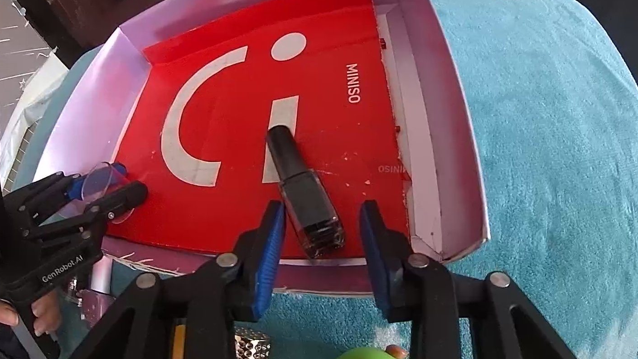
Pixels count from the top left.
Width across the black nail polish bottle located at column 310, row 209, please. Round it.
approx. 0.02 m
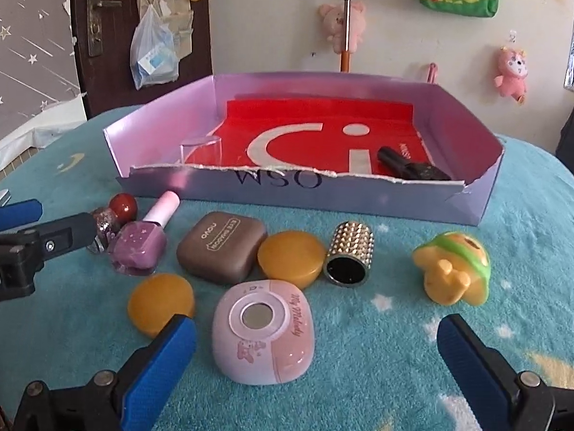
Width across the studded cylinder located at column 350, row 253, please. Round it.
approx. 0.02 m
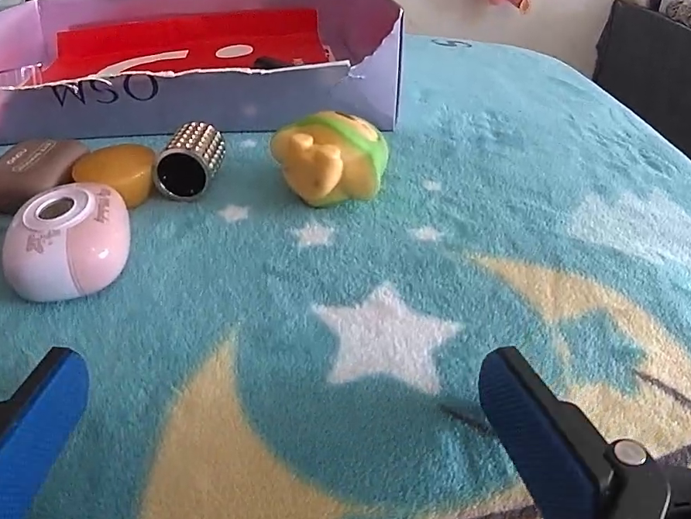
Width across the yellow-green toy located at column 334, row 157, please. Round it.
approx. 0.04 m
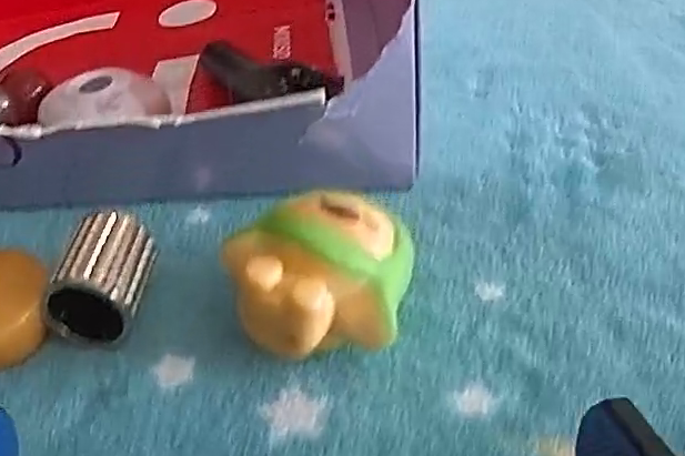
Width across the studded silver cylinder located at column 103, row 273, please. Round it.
approx. 0.02 m
